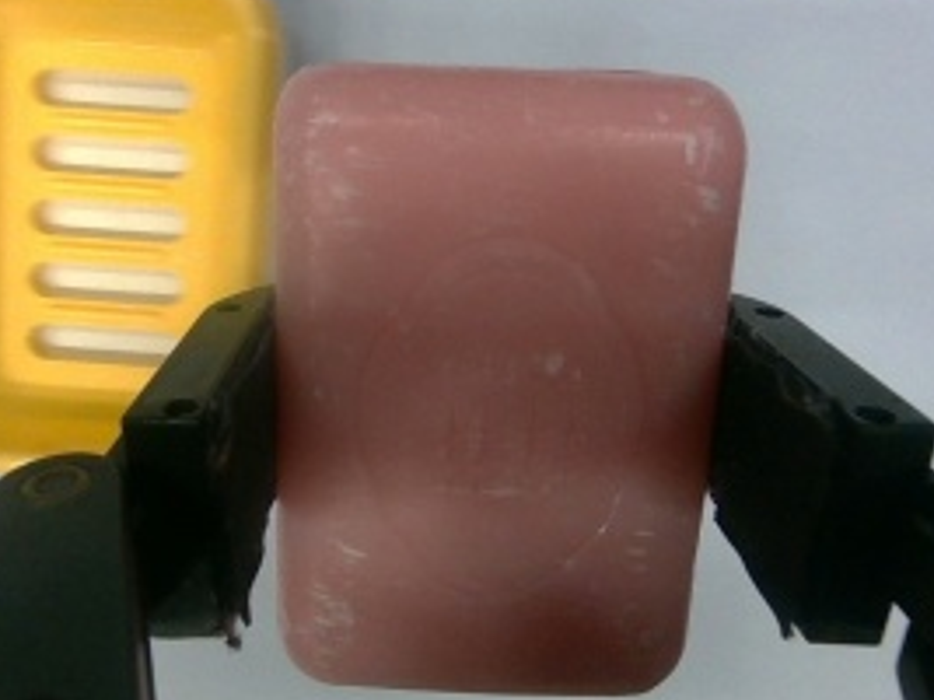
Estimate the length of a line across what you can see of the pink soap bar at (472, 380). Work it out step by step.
Real span ≈ 4.8 cm
Opposite edges: (280, 374), (713, 388)
Apparent span = sqrt((713 - 280)^2 + (388 - 374)^2) = 433 px
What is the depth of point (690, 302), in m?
0.080
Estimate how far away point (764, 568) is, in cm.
7.9
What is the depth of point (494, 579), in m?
0.081
